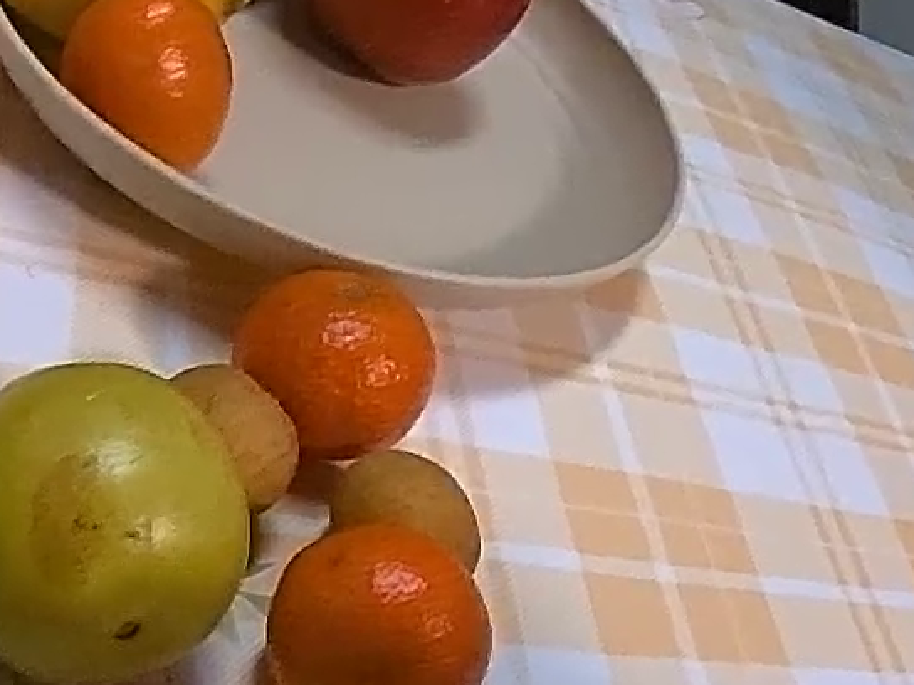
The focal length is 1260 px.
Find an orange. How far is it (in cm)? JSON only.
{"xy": [375, 622], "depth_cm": 18.5}
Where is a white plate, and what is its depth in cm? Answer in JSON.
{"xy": [535, 175], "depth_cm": 33.2}
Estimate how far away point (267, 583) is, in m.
0.21
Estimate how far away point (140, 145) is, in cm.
22.8
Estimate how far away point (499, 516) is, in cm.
25.3
